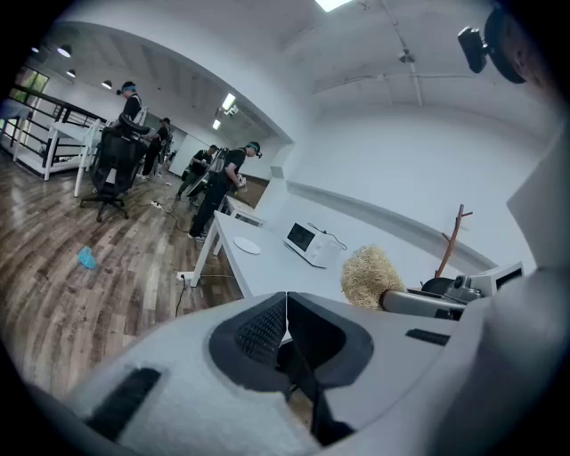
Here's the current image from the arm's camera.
Operator: Is point (296, 199) less than 4 meters away from where the picture was taken? Format: JSON
Robot: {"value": true}
Operator: If I'm looking through this camera, how far away is point (236, 240)? (Unit: meters) No need to be exact. Format: JSON
Robot: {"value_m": 0.6}
Operator: Which is farther away in this picture, point (257, 186) or point (203, 277)? Format: JSON
Robot: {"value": "point (257, 186)"}
Operator: how far is point (203, 277) from point (201, 224) in real life
(Unit: meters) No need to be exact. Format: JSON
Robot: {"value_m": 0.8}
Operator: What's the straight distance from point (236, 240) over to point (276, 187)? (Unit: meters) No need to be exact. Format: JSON
Robot: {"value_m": 1.7}
